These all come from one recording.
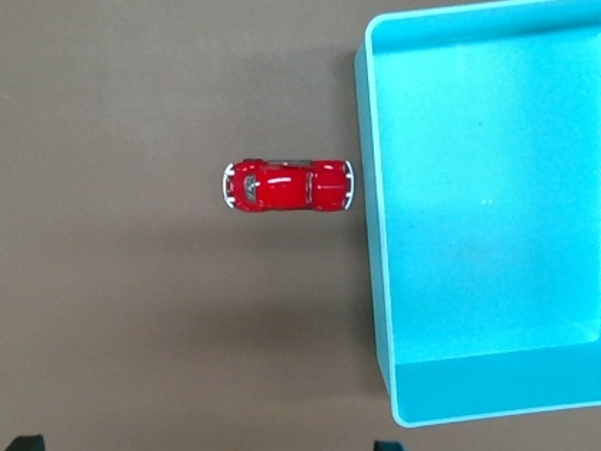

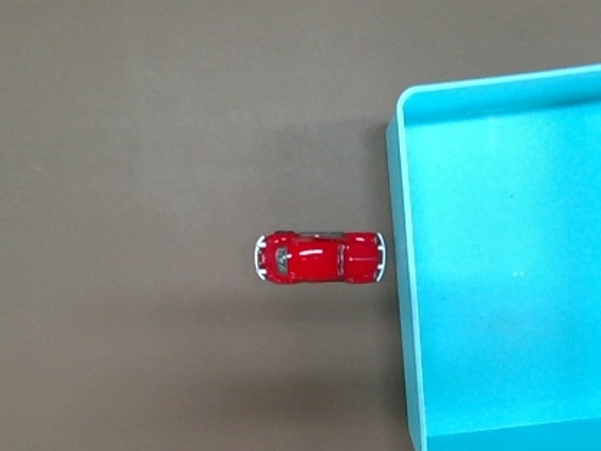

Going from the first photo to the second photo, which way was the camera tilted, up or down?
up

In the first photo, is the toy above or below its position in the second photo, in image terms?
above

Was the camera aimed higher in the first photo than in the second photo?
no

